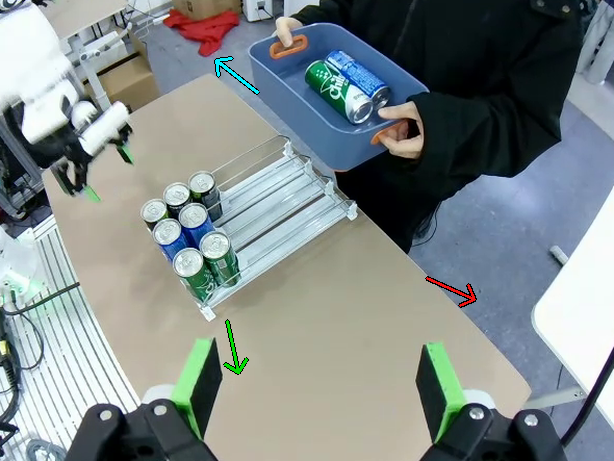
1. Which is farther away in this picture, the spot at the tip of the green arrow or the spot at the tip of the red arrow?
the spot at the tip of the red arrow
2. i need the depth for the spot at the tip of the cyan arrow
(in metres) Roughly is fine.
approx. 2.46 metres
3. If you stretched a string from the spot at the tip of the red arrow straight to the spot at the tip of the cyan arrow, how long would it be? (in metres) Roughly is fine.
approx. 2.27 metres
